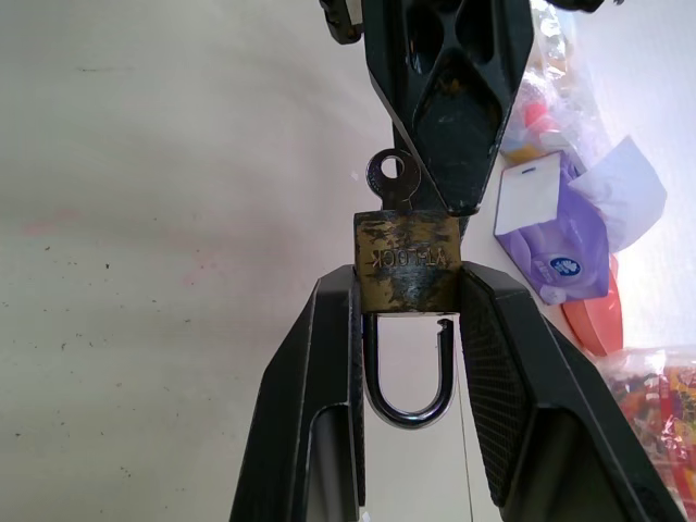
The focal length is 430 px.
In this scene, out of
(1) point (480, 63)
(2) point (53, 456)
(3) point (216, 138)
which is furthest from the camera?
(3) point (216, 138)

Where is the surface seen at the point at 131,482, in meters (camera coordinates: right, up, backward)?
(-0.062, -0.065, -0.125)

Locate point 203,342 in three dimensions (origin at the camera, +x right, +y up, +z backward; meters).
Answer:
(-0.051, -0.030, -0.157)

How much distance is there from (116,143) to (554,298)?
38.9 cm

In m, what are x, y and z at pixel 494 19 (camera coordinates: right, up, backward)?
(0.029, 0.046, -0.080)

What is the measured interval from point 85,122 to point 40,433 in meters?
0.10

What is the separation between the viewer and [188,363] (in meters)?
0.15

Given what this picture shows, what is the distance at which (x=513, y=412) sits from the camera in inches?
2.45

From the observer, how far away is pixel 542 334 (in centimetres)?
6.6

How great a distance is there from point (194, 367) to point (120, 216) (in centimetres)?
5.8

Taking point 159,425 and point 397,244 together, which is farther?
point 159,425

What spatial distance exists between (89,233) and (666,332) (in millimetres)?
728

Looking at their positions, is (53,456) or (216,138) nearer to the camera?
(53,456)

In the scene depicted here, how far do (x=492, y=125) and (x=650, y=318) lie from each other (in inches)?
27.31

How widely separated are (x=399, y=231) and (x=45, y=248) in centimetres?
10.5

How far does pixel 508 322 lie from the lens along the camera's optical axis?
69mm

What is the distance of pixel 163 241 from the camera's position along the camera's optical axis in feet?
0.51

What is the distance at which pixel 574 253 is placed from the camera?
1.218ft

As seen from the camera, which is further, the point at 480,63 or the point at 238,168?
the point at 238,168

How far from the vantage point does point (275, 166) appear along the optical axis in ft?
0.69

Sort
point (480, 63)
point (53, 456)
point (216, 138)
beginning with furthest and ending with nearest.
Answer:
point (216, 138) → point (53, 456) → point (480, 63)

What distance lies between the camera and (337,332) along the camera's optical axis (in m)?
0.07

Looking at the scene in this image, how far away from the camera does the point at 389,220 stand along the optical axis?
95 millimetres
